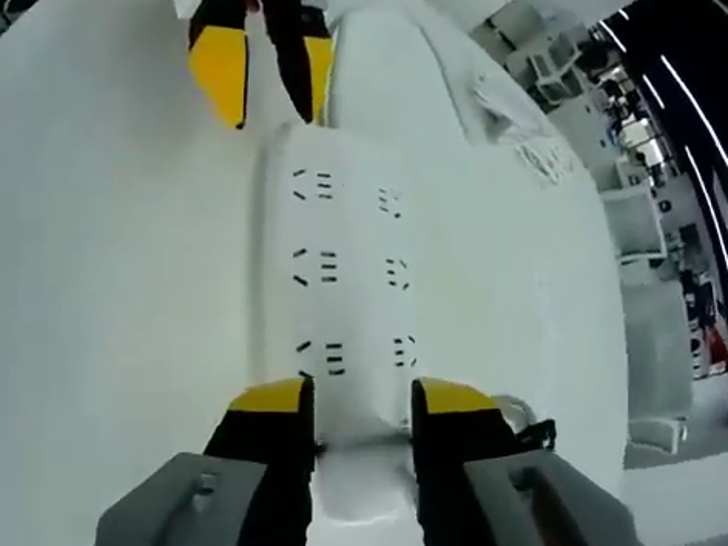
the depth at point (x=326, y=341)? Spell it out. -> six inches
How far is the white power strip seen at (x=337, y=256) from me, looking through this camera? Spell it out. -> seven inches
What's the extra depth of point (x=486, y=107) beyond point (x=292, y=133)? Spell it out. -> seven inches
